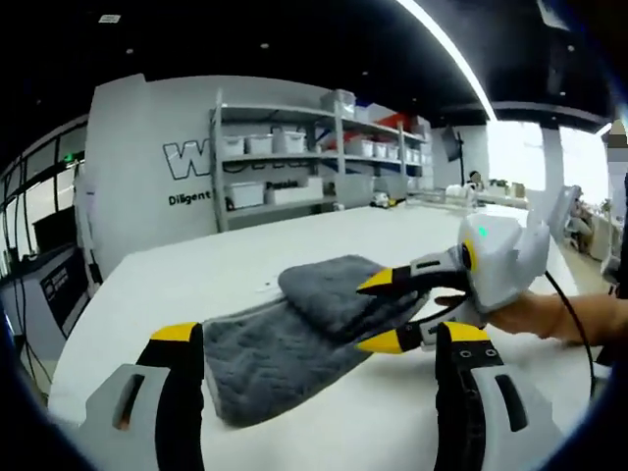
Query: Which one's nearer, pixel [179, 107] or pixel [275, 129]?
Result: Pixel [179, 107]
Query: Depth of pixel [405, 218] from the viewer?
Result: Around 0.94 m
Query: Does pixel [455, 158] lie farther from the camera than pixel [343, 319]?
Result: Yes
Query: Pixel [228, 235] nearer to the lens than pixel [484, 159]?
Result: Yes
